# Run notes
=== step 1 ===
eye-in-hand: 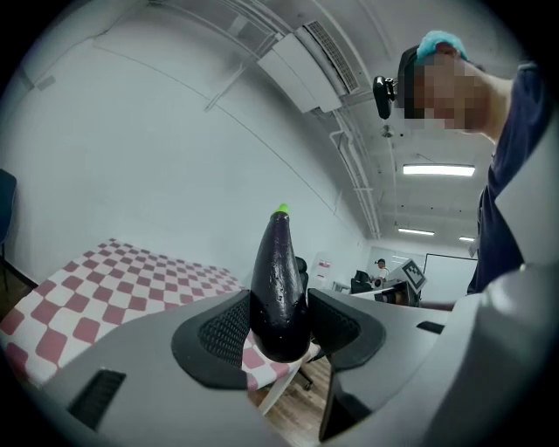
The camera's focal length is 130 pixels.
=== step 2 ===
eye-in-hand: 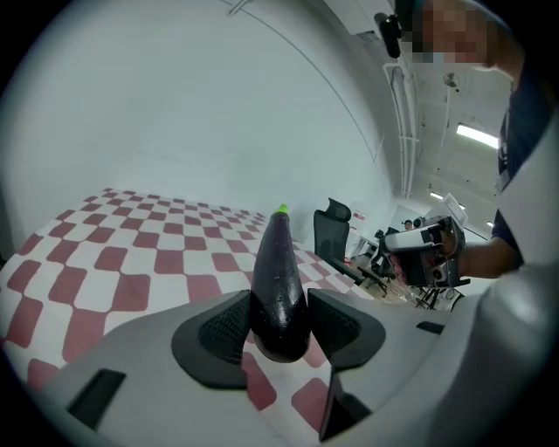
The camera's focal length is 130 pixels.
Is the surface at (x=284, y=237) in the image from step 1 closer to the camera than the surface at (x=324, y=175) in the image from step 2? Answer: yes
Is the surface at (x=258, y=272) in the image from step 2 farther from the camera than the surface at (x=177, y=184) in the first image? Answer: no
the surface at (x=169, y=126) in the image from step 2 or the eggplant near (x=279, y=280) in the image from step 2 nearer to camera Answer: the eggplant near (x=279, y=280) in the image from step 2
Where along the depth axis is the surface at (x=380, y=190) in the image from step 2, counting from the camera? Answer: 255.5 centimeters
